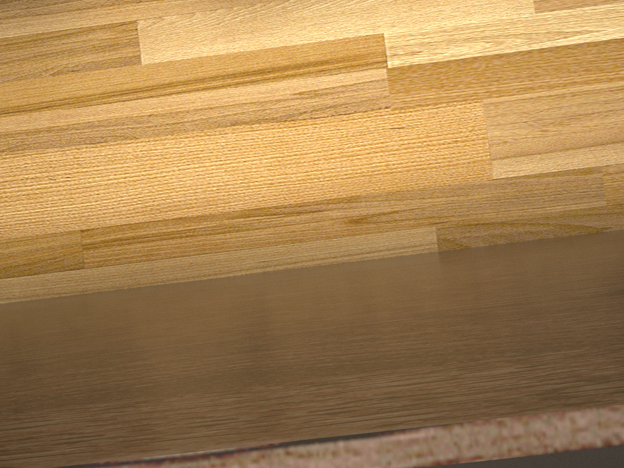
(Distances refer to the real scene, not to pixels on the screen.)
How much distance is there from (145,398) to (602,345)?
12.4 inches

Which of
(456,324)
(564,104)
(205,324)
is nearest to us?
(456,324)

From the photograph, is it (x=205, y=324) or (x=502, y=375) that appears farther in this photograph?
(x=205, y=324)

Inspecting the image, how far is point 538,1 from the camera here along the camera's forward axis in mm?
1244

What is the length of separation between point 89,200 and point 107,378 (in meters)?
0.91

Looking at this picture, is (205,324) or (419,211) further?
(419,211)

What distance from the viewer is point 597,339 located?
0.38 m

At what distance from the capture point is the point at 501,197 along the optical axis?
48.9 inches

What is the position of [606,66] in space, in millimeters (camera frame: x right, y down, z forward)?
(675, -331, 1237)

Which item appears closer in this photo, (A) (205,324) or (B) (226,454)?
(B) (226,454)

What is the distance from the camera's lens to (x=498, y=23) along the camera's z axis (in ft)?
4.09

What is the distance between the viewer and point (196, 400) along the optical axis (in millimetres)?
354

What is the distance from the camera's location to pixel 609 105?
1237 mm

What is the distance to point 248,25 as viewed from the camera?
4.14ft

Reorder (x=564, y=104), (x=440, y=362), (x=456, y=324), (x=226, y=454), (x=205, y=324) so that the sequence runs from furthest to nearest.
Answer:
(x=564, y=104), (x=205, y=324), (x=456, y=324), (x=440, y=362), (x=226, y=454)

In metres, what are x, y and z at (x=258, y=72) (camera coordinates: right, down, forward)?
(-0.13, -0.32, 1.26)

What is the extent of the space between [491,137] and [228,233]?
0.65 metres

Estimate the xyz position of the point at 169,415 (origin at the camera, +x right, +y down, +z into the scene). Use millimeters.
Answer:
(-87, 125, 331)

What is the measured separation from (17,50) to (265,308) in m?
0.99

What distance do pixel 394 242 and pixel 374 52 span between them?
1.45 feet

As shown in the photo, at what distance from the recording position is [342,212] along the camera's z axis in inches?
49.3

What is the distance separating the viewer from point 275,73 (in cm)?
126

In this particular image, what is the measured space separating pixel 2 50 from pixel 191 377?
1.19 meters
